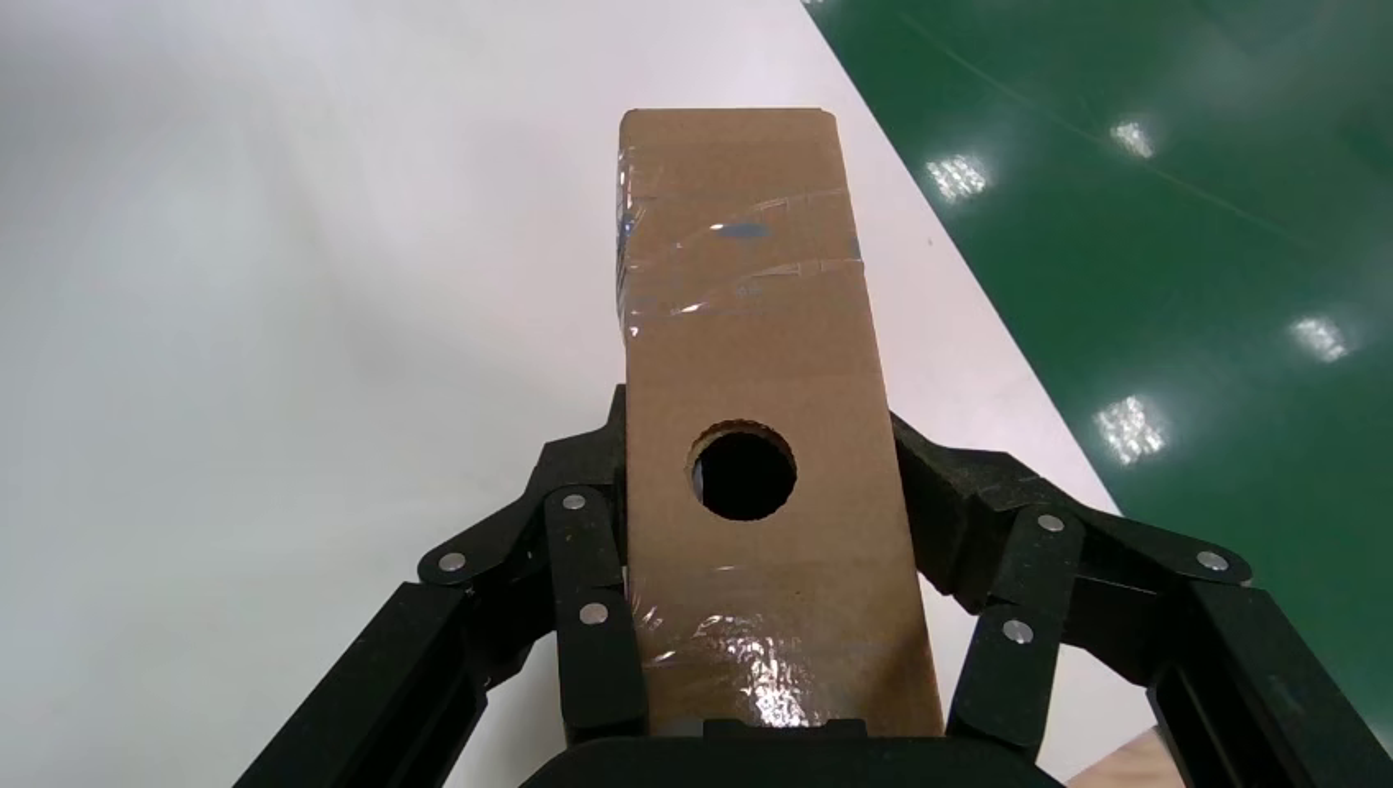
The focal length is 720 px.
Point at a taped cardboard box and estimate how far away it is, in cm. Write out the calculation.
Position in the image: (771, 557)
Endpoints: (627, 450), (886, 404)
Apparent size = √((886 - 627)² + (450 - 404)²) = 263 px
Actual size ≈ 4.8 cm
Depth = focal length × actual size / apparent size = 720 × 4.8 / 263 = 13.1 cm
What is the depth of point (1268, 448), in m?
0.381
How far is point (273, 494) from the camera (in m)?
0.303
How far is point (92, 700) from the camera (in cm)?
26.6
